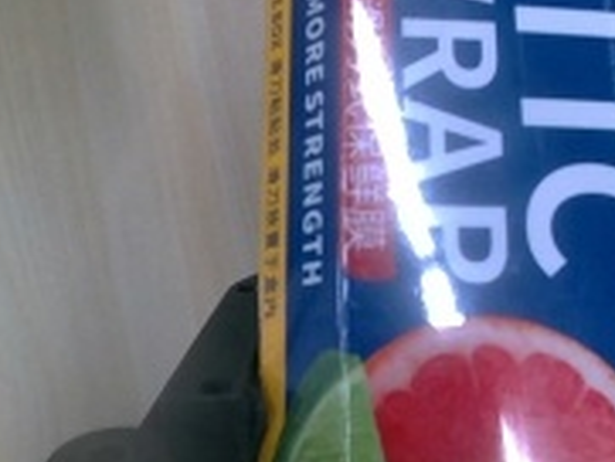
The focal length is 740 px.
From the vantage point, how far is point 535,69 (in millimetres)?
62

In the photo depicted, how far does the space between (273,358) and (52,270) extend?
6.31 inches

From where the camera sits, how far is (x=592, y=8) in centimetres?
6.4

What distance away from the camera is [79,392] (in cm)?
19.7

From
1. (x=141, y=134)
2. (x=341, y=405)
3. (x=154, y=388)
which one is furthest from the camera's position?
(x=141, y=134)

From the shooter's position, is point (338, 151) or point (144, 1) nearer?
point (338, 151)

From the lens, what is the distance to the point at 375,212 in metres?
0.059

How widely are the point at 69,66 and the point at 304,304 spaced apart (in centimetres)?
19.3

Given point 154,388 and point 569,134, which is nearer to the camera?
point 569,134

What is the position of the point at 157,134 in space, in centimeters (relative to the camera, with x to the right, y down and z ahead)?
(-4.1, -2.7, 22.1)

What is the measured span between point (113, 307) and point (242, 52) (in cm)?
8.3

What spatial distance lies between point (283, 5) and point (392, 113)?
0.056 ft

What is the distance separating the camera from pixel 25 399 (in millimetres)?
198

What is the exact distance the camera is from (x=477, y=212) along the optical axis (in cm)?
5.9

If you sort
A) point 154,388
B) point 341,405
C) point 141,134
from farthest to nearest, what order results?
point 141,134 → point 154,388 → point 341,405

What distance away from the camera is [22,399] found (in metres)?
0.198

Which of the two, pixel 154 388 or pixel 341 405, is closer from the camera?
pixel 341 405

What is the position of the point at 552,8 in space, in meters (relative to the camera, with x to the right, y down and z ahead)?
(0.022, -0.020, 0.064)

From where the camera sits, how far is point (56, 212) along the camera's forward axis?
216mm

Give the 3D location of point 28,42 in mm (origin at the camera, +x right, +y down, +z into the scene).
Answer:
(-81, -56, 236)

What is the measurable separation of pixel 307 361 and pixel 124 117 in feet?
0.585

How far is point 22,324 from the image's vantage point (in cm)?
20.5
